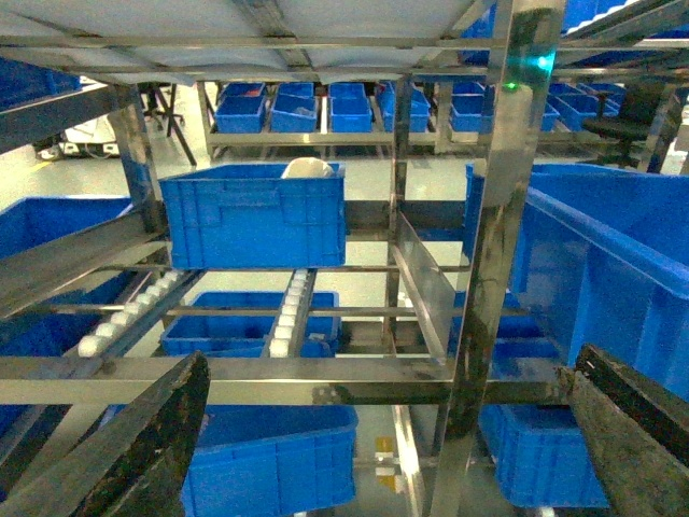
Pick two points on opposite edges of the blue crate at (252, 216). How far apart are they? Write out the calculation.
Real size ≈ 30.4 cm
Edges: (168, 217), (344, 215)
Size in pixels = √((344 - 168)² + (217 - 215)²) = 176 px
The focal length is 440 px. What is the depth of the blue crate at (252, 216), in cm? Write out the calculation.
Depth = focal length × real size / size in pixels = 440 × 30.4 / 176 = 76.0 cm
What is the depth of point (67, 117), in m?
0.82
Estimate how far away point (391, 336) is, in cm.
132.0
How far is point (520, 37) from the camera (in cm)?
30.9
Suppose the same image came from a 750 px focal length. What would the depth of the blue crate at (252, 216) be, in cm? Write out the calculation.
Depth = focal length × real size / size in pixels = 750 × 30.4 / 176 = 129.5 cm
